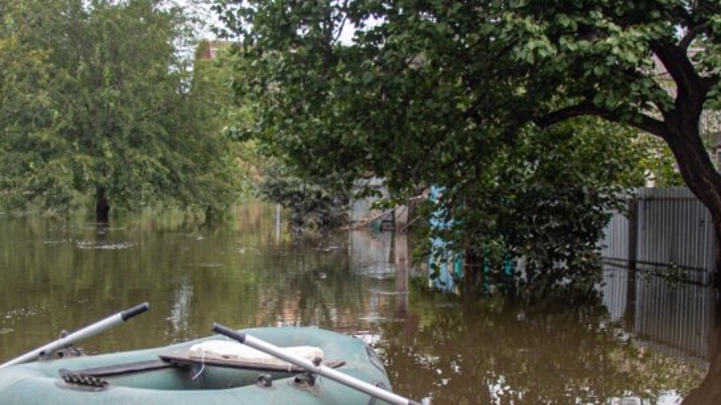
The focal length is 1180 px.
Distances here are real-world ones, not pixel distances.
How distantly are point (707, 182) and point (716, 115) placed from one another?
30.7 ft

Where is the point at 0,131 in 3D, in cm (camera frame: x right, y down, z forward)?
(-989, -196, 3174)

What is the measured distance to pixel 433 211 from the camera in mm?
16805

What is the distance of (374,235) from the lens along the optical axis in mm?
31281

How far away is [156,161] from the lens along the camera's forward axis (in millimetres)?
31063

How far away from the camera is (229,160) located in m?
33.6

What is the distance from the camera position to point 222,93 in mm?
33125

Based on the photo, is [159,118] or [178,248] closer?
[178,248]

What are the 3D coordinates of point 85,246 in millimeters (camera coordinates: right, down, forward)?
(-6208, 985, 26229)

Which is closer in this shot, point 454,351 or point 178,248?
point 454,351

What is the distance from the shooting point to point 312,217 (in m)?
32.2

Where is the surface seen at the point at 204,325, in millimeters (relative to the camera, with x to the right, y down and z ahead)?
(-1787, 1401, 13386)

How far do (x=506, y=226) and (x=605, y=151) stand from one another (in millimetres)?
1867

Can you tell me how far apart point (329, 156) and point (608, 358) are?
485 centimetres

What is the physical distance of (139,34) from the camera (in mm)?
31399

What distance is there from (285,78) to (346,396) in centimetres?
695

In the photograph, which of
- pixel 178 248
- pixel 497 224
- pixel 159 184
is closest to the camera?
pixel 497 224

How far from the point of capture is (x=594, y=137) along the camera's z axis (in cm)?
1805

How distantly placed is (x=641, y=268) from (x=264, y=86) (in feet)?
27.1

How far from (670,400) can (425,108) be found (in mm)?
5055

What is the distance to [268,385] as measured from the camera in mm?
7004

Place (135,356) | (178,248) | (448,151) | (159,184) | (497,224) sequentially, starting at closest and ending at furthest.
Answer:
(135,356)
(448,151)
(497,224)
(178,248)
(159,184)

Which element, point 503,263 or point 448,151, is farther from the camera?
point 503,263
